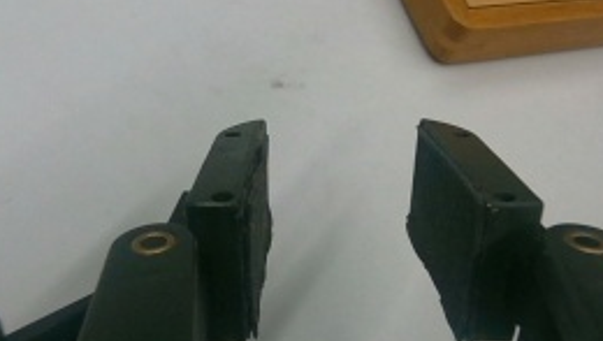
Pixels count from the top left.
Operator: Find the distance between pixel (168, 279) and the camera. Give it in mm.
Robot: 70
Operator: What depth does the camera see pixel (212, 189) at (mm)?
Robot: 84
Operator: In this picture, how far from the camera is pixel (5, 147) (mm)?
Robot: 141
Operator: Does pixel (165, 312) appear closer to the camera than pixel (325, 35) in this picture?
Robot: yes
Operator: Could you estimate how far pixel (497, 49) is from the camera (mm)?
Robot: 188
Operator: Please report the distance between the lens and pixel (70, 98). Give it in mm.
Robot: 152
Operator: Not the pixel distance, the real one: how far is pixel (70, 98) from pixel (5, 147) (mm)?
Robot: 23
